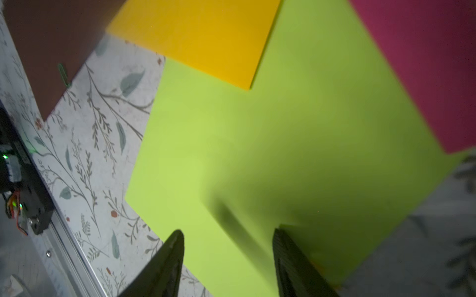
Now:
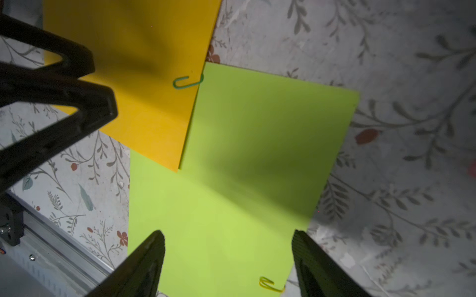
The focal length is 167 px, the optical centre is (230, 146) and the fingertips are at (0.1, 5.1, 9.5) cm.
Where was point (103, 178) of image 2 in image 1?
[138, 243]
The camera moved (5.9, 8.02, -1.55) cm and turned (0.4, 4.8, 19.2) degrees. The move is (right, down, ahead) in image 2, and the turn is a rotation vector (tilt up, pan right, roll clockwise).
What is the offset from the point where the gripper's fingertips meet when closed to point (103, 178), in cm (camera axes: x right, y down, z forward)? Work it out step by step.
Match in image 1: (138, 243)
Lens distortion: small
Without the rotation = (138, 243) rotated by (-0.4, -4.8, -19.2) degrees = (159, 277)
Shift in y = 277 - 178 = 99 px
Pixels from centre = 277 - 146 = 131 px
Depth = (focal length · move down - pixels from centre · move ahead) / shift = (167 · 8.02 - 131 · (-1.55)) / 99 = (1339.34 - (-203.05)) / 99 = 1542.39 / 99 = 15.6 cm
Right of the camera = (x - centre x) · depth / focal length = (103 - 230) · 15.6 / 167 = -11.9 cm
Down from the camera = (y - centre y) · depth / focal length = (178 - 146) · 15.6 / 167 = 3.0 cm
Offset = (right, down, depth) - fingertips = (-11.9, 3.0, 15.6) - (0.1, 5.1, 9.5) = (-12.0, -2.1, 6.1) cm
Is that point where the fingertips would close? no
